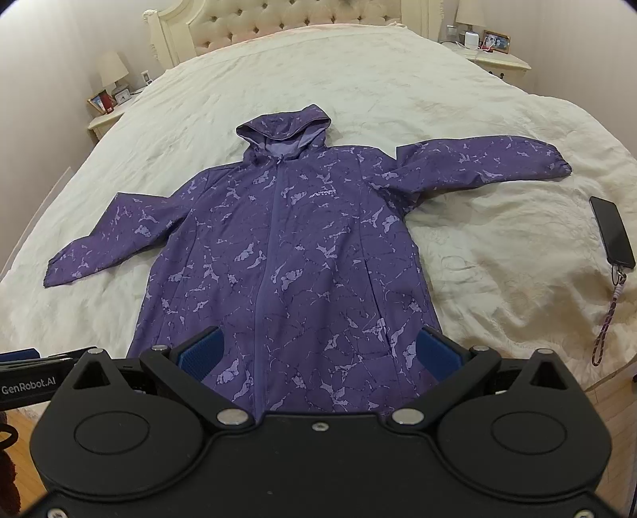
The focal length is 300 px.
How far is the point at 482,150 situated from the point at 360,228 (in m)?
0.31

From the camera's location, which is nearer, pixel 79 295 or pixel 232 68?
pixel 79 295

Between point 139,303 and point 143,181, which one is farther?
point 143,181

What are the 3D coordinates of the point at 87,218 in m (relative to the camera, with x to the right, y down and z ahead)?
(-0.604, -0.131, 0.563)

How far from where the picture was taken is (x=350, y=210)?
1.565ft

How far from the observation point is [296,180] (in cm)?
55.1

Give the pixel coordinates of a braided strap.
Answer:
(604, 322)

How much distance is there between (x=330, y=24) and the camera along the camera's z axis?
1238 millimetres

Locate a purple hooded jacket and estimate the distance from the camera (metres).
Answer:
[286, 255], 0.436 metres

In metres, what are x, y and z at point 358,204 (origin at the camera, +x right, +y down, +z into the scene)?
(0.054, -0.108, 0.480)

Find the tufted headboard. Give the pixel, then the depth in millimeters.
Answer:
[298,16], 1186 millimeters

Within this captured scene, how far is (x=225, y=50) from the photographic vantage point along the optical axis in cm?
115.6

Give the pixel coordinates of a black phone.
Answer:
(611, 231)

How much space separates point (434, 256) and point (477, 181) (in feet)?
0.53

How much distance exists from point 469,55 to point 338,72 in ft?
2.91

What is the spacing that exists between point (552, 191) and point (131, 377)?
0.58 meters

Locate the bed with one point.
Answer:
[398, 80]

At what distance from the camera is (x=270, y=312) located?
374mm

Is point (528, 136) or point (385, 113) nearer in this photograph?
point (528, 136)

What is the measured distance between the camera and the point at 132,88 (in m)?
1.35

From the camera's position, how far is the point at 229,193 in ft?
1.78

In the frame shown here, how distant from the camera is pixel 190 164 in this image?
64.0 centimetres
